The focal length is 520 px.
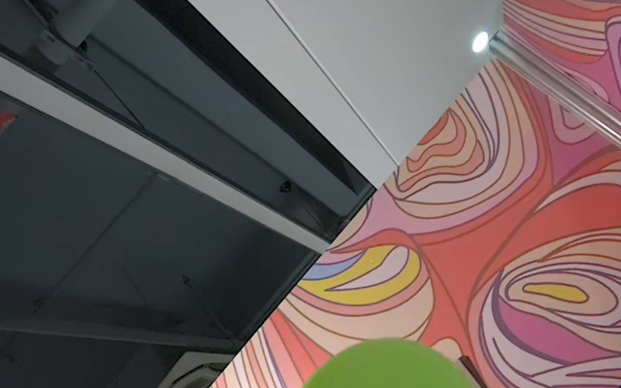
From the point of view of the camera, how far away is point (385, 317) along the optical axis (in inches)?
35.33

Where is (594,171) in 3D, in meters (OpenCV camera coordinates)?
(0.480, -0.037, 0.797)

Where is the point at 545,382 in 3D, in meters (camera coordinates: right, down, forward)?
(0.367, 0.277, 0.742)

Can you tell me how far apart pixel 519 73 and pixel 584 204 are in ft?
0.87

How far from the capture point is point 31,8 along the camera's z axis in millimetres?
2113

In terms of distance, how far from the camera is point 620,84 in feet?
2.38

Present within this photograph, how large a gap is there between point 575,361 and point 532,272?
0.15 metres

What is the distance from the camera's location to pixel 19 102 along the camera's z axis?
70.09 inches

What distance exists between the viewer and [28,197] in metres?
2.76

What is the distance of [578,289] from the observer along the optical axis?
757 millimetres

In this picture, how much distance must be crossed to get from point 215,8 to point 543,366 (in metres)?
1.67

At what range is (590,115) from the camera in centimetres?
80.1

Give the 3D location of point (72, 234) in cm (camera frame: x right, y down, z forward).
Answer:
(-120.0, 20.7, 304.7)

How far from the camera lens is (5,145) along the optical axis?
2548 millimetres

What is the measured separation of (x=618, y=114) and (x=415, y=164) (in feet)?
1.20

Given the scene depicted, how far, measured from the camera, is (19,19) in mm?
2115
